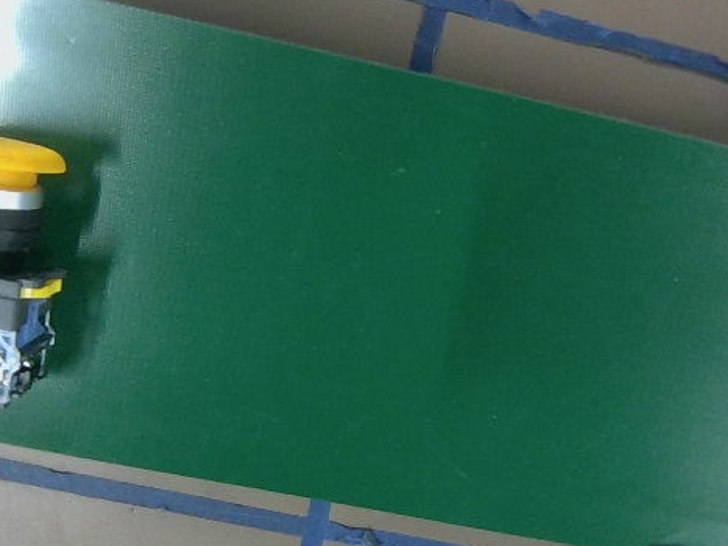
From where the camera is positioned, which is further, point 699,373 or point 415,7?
point 415,7

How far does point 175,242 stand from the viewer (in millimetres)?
241

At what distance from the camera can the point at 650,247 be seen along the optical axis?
24.9 cm

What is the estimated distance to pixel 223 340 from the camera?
0.245 metres

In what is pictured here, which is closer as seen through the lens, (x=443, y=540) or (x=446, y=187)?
(x=446, y=187)

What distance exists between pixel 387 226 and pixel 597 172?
0.073 m

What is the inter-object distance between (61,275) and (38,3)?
0.085 meters

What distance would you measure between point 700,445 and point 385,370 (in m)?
0.117

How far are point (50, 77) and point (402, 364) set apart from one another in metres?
0.147

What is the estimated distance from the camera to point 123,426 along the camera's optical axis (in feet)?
0.805

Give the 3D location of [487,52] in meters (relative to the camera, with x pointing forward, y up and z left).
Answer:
(0.301, 0.090, -0.050)

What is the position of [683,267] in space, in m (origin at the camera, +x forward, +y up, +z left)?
(0.250, 0.002, -0.110)

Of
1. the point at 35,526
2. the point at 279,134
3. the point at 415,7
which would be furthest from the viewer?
the point at 35,526

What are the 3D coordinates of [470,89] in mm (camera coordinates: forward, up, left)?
(238, 59, -34)

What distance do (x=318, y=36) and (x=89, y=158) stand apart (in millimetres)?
110

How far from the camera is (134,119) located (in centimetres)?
23.6

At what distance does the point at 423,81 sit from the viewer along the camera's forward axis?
0.237 m

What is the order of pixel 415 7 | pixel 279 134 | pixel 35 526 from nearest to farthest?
1. pixel 279 134
2. pixel 415 7
3. pixel 35 526

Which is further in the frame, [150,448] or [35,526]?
[35,526]

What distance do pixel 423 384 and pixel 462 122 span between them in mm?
89

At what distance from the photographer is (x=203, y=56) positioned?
0.234 meters

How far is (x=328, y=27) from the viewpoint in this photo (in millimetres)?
297

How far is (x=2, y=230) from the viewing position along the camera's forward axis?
0.221 m
